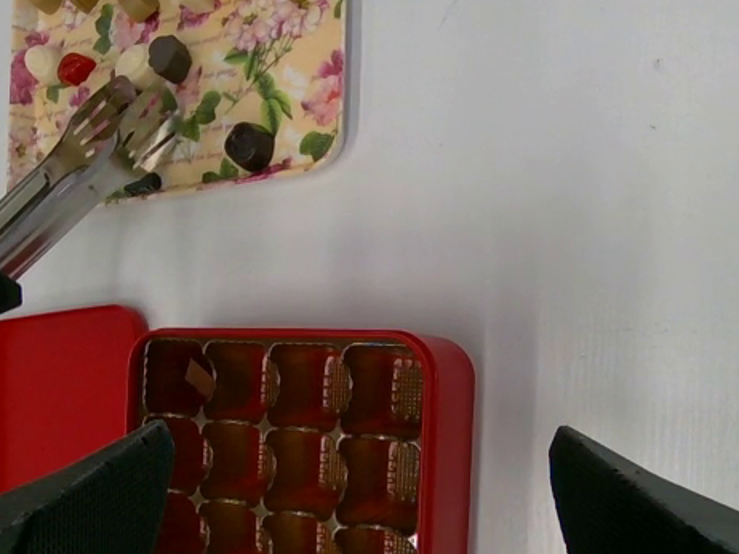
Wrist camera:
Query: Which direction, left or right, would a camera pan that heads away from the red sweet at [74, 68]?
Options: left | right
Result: right
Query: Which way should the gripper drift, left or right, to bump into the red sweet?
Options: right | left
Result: left
